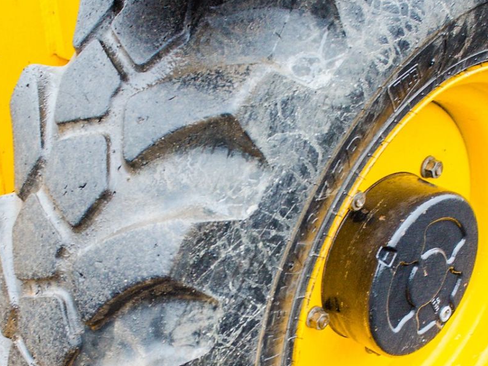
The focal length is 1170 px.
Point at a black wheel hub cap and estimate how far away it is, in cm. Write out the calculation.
Position in the image: (401, 263)
Opposite edges: (363, 343), (436, 186)
Span in pixels = √((436 - 363)² + (343 - 186)²) = 173 px
Real span ≈ 20.9 cm
Depth = focal length × real span / span in pixels = 1170 × 20.9 / 173 = 141.3 cm
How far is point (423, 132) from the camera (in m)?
1.50
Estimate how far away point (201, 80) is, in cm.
114.9
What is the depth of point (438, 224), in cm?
142.5
